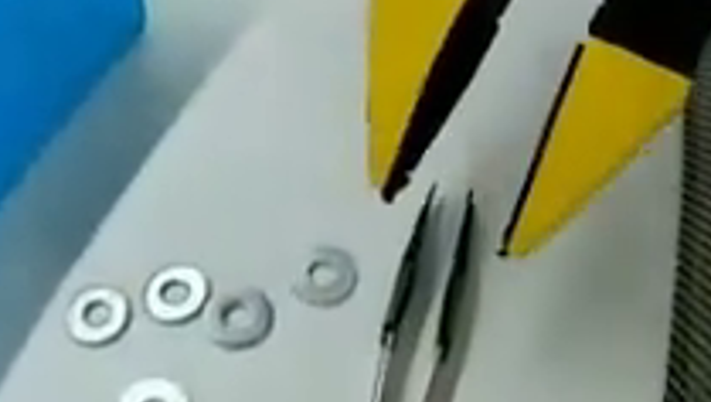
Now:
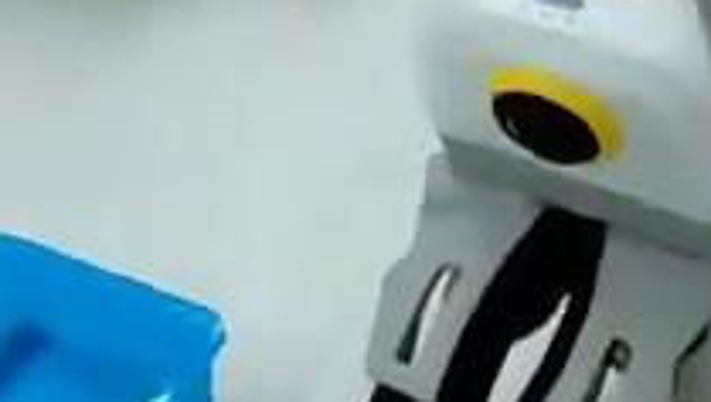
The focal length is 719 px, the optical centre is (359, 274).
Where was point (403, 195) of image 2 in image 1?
out of view
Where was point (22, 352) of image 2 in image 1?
out of view
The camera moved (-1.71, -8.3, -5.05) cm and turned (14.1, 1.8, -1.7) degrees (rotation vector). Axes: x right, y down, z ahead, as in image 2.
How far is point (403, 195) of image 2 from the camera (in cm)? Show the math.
Same point in image 1: out of view, so can't triangulate
Depth ≈ 40.9 cm
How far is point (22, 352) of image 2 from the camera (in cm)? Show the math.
Same point in image 1: out of view, so can't triangulate
Depth ≈ 29.6 cm
